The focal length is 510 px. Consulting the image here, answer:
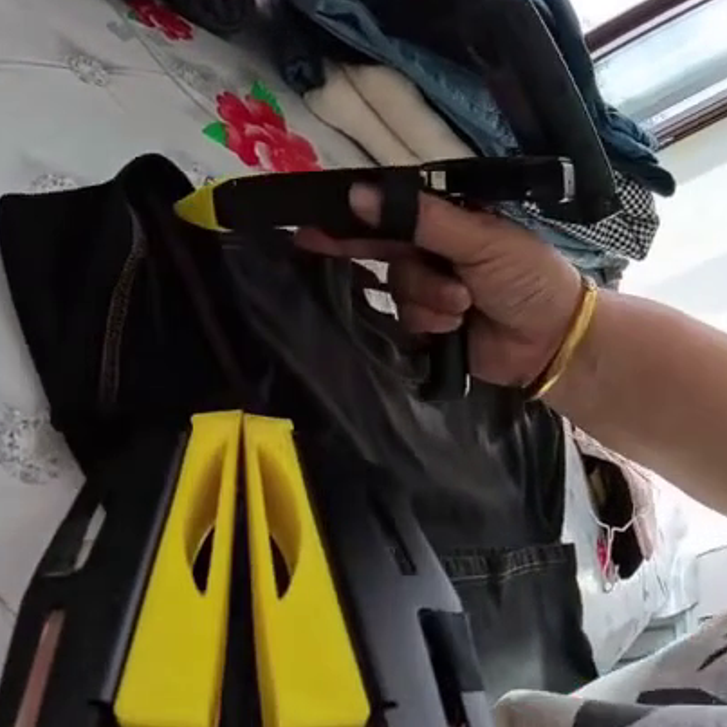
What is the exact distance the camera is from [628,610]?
0.897m

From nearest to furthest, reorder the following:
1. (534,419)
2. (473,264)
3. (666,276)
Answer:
(473,264), (534,419), (666,276)

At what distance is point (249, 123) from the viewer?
1.444 ft

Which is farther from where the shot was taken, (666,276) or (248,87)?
(666,276)

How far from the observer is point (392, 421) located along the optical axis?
40.3 cm

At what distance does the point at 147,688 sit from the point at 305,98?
0.620 metres

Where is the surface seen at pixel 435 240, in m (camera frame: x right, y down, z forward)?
(0.031, -0.051, 0.209)

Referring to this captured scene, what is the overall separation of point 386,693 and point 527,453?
56.1 cm

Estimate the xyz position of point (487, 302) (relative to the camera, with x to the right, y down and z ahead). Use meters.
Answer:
(0.057, -0.028, 0.233)

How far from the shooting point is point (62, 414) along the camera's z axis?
190 mm

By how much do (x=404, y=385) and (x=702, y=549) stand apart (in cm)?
201.4

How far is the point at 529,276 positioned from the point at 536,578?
37.4 centimetres

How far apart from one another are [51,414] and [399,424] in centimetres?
27.4

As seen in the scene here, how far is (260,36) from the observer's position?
55.7 centimetres

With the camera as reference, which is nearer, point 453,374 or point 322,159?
point 453,374

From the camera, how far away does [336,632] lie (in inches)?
2.74

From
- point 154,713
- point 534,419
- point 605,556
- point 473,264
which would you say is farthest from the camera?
point 605,556

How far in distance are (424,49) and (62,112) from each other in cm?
39.2

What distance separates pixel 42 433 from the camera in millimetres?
183

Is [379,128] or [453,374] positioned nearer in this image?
[453,374]

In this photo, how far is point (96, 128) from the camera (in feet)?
0.921

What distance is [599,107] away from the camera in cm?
54.7

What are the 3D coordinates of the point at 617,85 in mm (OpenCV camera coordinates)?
(1249, -1308, 2115)
